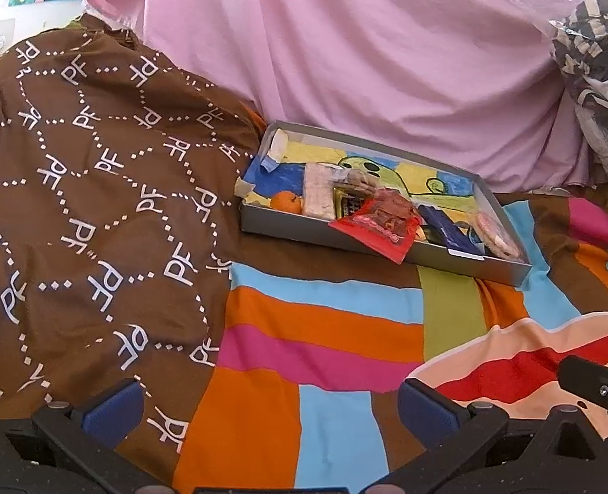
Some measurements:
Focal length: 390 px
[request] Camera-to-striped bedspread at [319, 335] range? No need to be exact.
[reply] 329 mm
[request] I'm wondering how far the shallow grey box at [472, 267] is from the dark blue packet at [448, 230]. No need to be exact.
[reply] 51 mm
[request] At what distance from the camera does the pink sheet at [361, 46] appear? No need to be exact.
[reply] 574 mm
